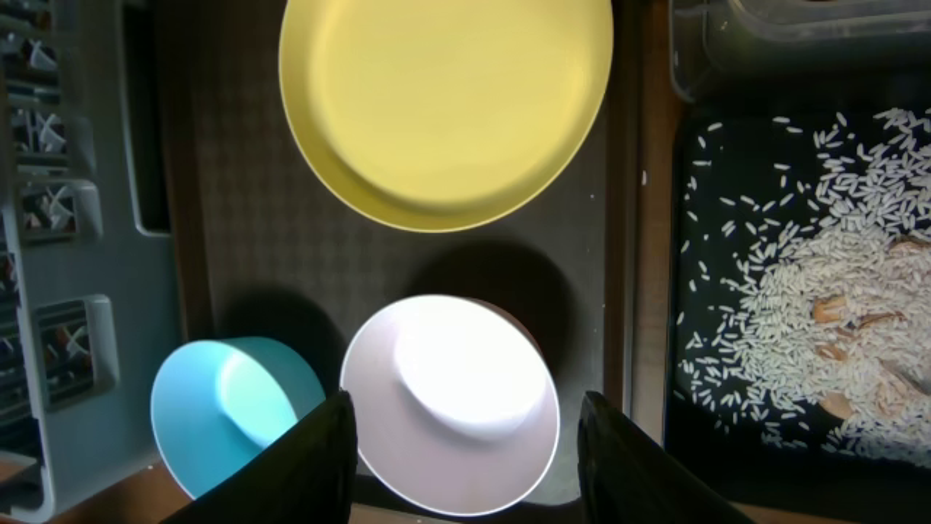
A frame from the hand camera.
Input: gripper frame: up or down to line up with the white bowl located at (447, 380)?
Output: Down.
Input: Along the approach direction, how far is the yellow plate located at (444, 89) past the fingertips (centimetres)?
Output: 20.8 cm.
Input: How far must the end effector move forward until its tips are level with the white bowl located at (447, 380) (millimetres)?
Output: 160 mm.
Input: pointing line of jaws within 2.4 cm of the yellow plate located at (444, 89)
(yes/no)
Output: No.
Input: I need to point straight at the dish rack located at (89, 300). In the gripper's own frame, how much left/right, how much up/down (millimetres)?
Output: Left: 227 mm / down: 69 mm.
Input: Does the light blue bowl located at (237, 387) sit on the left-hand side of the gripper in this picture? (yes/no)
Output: Yes.
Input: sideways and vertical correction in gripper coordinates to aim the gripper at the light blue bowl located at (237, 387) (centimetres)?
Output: Left: 16.2 cm / down: 15.3 cm.
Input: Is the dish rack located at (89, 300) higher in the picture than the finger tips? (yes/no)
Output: Yes.
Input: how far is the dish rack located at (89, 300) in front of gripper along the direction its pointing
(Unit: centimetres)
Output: 17.4 cm.
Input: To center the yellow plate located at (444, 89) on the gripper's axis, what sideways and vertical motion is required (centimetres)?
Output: Left: 1.1 cm / up: 4.8 cm.
